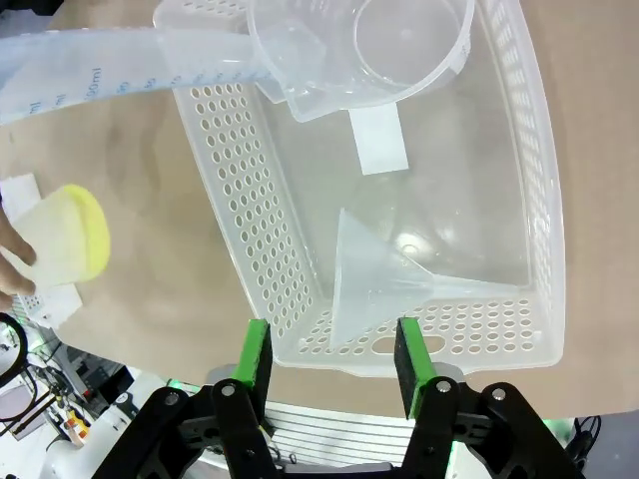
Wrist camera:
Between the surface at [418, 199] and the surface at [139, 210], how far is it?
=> 32.3cm
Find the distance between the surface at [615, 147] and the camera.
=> 18.7cm
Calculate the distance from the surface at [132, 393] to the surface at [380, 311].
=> 76.4cm
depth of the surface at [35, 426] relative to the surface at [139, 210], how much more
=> 219.3cm
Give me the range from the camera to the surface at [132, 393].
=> 75.9cm
